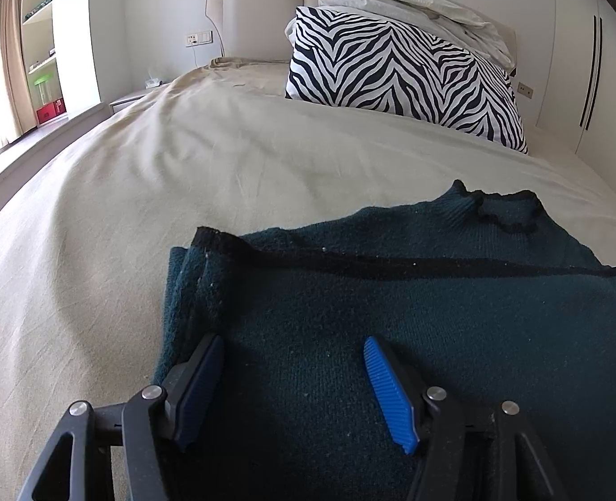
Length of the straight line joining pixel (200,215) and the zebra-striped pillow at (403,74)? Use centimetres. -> 50.9 centimetres
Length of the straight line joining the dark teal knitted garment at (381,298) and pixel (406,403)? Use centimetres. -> 6.1 centimetres
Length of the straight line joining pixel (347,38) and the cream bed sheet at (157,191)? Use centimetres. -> 50.0 centimetres
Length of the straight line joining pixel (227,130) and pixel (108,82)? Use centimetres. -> 155.1 centimetres
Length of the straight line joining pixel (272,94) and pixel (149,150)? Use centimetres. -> 34.0 centimetres
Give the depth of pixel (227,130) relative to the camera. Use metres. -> 0.317 metres
